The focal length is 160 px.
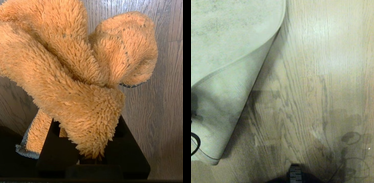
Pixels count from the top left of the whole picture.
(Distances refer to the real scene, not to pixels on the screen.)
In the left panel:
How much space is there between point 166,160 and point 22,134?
520 mm

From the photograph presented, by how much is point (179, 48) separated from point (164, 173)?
47.5 centimetres

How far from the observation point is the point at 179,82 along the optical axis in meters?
0.480

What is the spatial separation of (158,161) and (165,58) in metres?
0.387

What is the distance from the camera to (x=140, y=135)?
1.825 ft

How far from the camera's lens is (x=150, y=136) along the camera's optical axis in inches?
22.21

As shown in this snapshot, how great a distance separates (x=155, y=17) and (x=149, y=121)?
298 mm

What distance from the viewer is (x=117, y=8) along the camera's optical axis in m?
0.376

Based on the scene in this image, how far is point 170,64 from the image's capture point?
0.451 m

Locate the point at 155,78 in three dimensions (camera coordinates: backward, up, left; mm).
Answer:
(-464, 37, -169)

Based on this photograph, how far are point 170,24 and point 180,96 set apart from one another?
21.1 cm

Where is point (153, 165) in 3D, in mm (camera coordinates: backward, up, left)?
(-625, -269, -221)

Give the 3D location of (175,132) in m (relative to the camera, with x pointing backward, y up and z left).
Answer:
(-0.566, -0.133, -0.268)

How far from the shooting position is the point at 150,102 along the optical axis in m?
0.501

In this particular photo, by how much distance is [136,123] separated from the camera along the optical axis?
0.532m

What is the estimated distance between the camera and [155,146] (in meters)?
0.587

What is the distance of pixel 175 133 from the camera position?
1.863 ft
